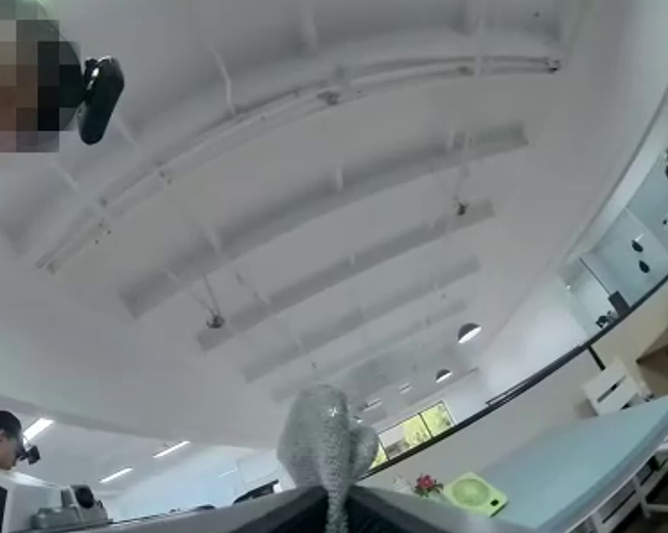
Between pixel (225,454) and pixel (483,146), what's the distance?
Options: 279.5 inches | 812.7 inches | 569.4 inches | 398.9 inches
279.5 inches

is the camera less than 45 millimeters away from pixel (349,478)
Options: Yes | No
No

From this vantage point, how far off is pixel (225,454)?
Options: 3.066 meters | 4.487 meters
4.487 meters

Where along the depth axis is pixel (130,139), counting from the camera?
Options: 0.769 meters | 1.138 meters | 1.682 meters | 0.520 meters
1.682 meters

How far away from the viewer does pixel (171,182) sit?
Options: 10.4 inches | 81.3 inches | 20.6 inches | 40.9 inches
81.3 inches

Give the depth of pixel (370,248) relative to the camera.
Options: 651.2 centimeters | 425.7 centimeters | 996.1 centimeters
425.7 centimeters

